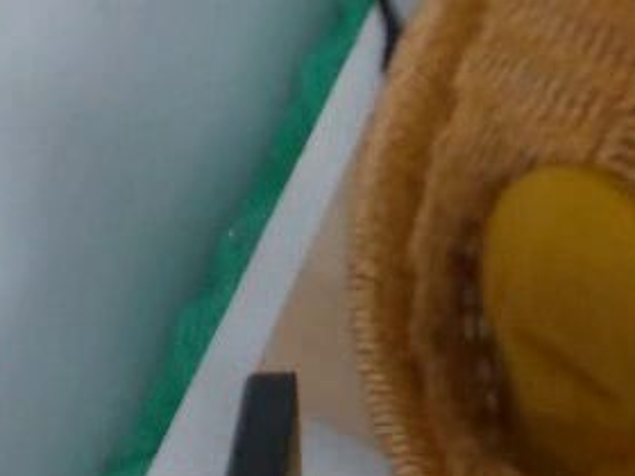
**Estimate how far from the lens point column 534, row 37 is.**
About 404mm

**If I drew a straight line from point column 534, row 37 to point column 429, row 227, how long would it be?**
About 69mm

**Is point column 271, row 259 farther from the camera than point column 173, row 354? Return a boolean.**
False

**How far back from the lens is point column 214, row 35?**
About 637mm

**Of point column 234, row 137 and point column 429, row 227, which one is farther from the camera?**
Point column 234, row 137

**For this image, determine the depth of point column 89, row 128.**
About 593mm

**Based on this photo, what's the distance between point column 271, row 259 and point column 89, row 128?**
About 149mm

